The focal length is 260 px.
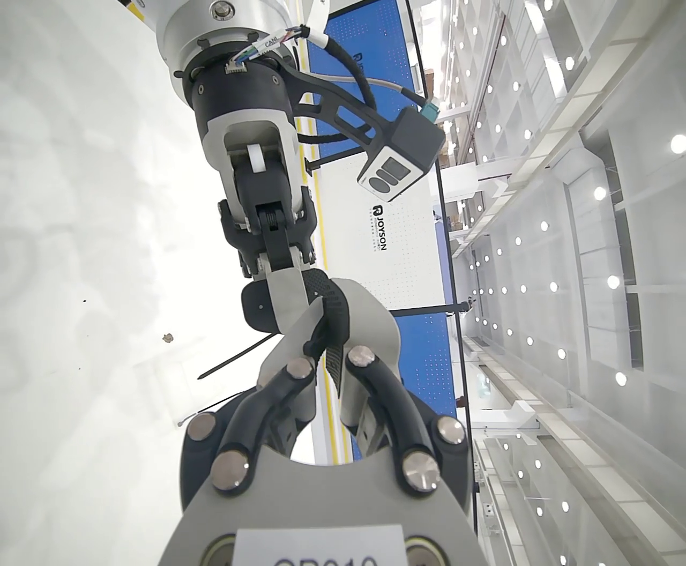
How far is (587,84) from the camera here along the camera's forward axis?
8.494 feet

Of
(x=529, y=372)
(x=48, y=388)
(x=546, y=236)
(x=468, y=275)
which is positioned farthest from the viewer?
(x=468, y=275)

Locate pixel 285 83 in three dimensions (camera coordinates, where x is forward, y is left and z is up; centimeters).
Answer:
(16.1, 3.1, 11.5)

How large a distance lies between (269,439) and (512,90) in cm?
553.2

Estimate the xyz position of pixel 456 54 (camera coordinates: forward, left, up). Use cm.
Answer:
(464.2, -225.2, 396.2)

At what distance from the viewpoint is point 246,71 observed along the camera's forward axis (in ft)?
0.45

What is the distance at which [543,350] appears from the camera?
168.57 inches

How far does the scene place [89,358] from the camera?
235 mm

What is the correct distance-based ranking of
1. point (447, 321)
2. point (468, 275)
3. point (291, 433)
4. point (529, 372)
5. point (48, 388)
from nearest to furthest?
point (291, 433) < point (48, 388) < point (447, 321) < point (529, 372) < point (468, 275)

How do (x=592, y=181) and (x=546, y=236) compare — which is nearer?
(x=592, y=181)

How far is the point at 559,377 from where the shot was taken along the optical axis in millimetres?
3902

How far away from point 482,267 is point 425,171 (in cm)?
661.0

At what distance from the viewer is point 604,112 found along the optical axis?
2.86 meters

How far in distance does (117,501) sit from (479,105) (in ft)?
20.75

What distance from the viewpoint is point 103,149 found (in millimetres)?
263

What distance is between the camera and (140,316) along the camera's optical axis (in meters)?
0.29

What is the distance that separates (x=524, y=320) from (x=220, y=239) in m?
5.80

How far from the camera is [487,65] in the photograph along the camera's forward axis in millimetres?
4175

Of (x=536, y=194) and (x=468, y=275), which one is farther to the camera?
(x=468, y=275)

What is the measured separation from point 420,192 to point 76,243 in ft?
5.34

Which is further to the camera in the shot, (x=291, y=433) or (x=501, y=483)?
(x=501, y=483)

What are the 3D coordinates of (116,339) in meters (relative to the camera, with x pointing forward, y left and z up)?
(0.260, 0.222, -0.072)
